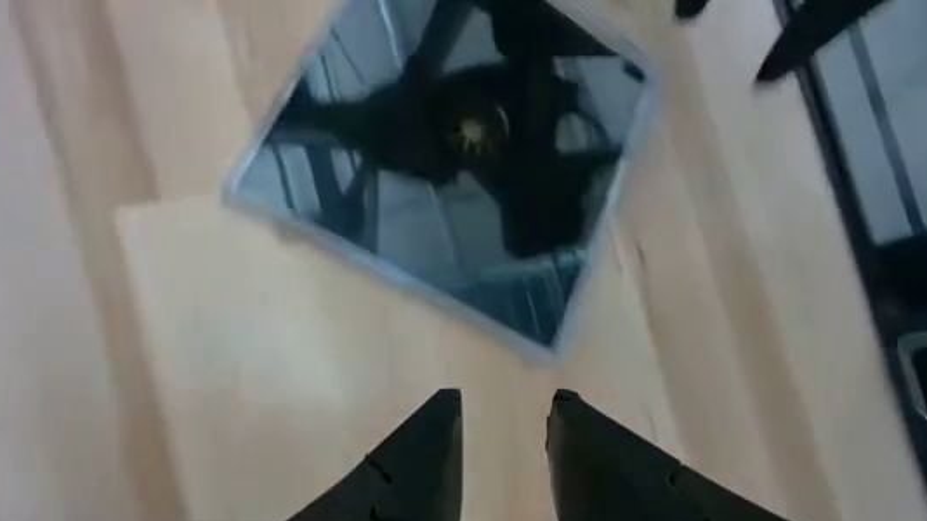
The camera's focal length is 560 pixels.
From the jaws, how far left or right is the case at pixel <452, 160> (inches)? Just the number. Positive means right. -0.5
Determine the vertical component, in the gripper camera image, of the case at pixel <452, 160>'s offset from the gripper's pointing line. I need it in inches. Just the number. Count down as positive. -1.5
